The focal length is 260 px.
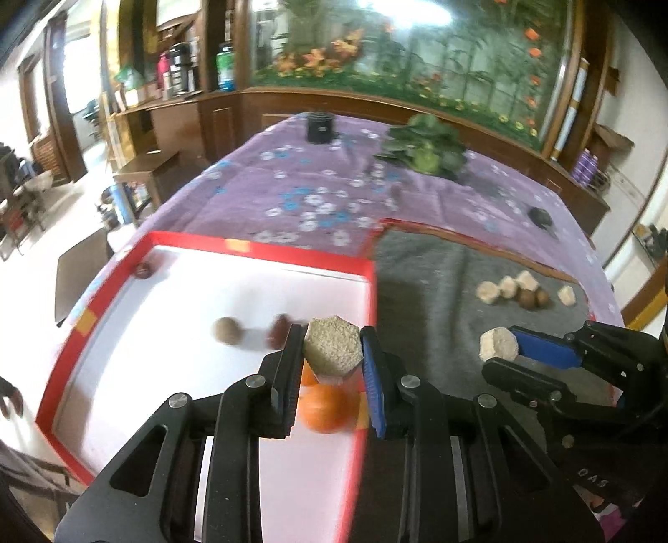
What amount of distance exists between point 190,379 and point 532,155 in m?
1.663

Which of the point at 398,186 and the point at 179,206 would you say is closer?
the point at 179,206

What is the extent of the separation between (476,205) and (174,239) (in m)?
0.455

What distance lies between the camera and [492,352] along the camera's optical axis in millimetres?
117

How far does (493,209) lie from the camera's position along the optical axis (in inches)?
14.70

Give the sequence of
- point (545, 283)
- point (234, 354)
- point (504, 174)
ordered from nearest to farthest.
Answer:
point (234, 354) < point (545, 283) < point (504, 174)

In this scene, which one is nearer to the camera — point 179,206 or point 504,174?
point 179,206

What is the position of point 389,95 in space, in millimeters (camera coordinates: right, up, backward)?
(298, 903, -1058)

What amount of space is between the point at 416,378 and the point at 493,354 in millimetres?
73

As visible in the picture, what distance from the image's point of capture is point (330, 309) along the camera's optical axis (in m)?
0.221

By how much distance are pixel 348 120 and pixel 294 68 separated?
80.0cm

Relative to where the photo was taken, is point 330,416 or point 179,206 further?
point 179,206

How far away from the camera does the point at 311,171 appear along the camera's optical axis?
40.1 centimetres

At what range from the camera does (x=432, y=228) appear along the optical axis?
1.014ft

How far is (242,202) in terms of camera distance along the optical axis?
33.1cm

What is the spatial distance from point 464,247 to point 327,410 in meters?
0.260

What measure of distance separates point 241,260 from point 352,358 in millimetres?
185

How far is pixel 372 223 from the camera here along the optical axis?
1.045 ft

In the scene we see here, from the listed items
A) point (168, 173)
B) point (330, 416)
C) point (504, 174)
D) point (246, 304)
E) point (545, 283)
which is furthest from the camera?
point (168, 173)

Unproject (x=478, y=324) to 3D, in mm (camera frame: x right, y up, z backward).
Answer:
(149, -53, -227)

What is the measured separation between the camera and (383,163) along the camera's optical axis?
1.470 feet

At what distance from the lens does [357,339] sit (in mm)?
107

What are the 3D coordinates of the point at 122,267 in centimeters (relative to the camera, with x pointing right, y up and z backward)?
(-22.1, 0.5, -20.7)
